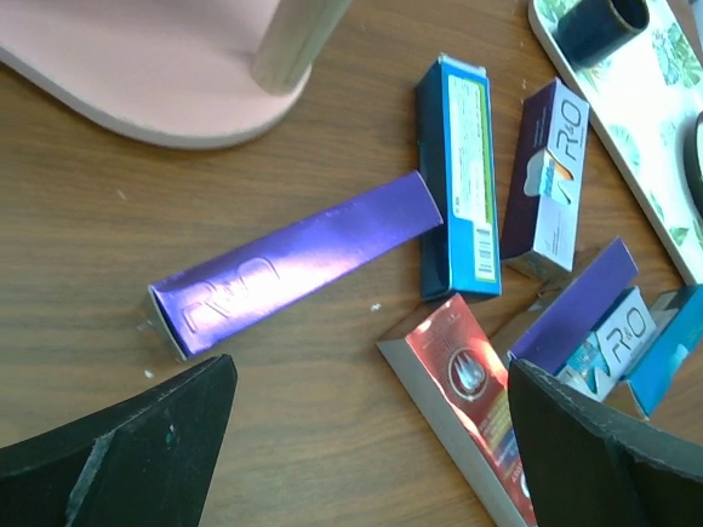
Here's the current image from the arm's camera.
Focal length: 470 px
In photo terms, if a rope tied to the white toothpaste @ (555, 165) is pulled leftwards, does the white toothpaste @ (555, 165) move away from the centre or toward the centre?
Toward the centre
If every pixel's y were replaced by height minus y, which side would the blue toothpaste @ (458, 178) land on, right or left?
Right
